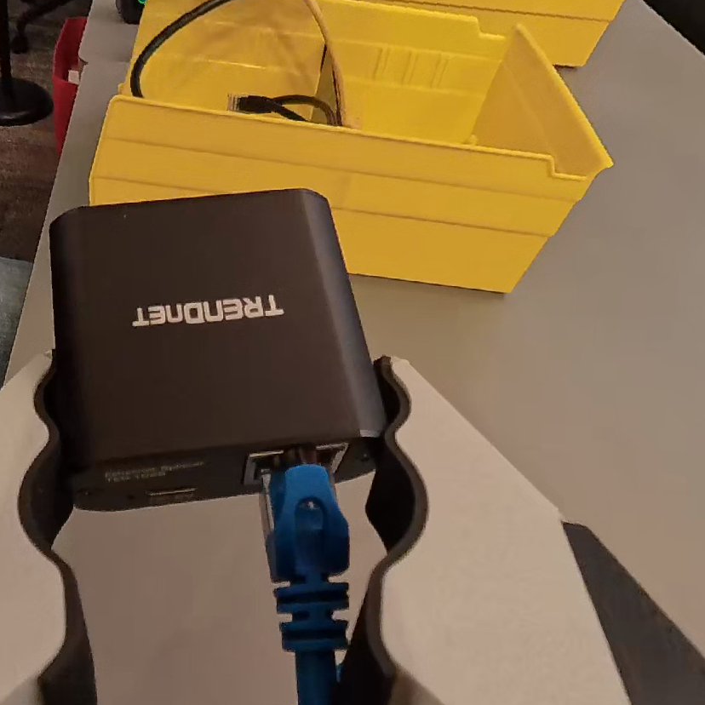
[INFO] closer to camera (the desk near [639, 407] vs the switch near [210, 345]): The switch
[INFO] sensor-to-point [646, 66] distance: 92.1 cm
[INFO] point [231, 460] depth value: 10.4 cm
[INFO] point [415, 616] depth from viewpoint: 7.7 cm
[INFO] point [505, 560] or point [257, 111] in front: Point [505, 560]
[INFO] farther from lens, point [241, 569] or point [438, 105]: Point [438, 105]
